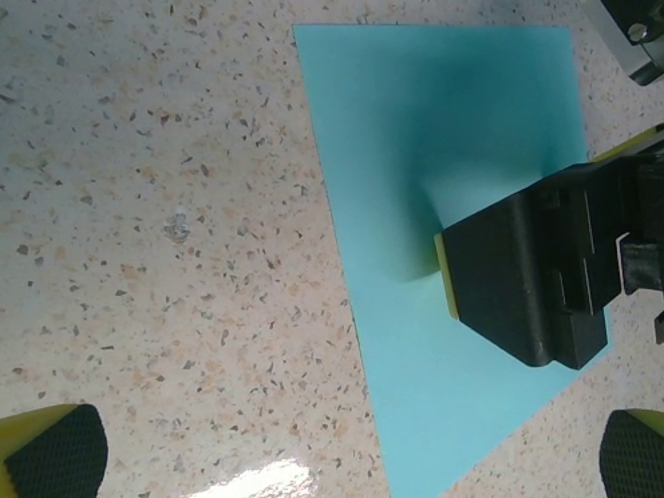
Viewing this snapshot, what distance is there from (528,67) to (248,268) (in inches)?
7.56

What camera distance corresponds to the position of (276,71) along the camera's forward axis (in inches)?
6.93

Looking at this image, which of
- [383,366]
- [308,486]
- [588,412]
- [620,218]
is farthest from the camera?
[588,412]

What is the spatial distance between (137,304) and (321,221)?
0.228ft

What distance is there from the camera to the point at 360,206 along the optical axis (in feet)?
0.651

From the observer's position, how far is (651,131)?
0.753ft

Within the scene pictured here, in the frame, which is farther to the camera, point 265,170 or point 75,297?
point 265,170

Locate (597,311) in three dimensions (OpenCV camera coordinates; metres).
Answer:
(0.082, 0.019, 0.158)

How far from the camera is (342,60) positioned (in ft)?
0.633

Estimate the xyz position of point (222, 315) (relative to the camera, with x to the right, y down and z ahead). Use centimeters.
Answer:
(-3.4, 2.1, 16.4)

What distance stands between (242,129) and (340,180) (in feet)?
0.138

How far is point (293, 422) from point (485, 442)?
0.367ft

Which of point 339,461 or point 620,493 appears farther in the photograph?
point 339,461

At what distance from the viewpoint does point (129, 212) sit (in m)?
0.147

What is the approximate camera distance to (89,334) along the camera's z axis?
0.461 feet

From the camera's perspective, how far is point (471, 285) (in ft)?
0.614

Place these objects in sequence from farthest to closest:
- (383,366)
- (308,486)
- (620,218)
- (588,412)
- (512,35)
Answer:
(588,412) > (512,35) > (383,366) > (308,486) > (620,218)

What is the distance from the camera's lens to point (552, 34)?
0.929 ft

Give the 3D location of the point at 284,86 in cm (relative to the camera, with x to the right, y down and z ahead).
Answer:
(-1.6, -5.6, 17.8)

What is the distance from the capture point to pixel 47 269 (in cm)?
13.5

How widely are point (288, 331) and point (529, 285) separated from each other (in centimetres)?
8.1

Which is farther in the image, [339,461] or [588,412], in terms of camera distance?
[588,412]

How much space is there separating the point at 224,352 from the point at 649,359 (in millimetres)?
326
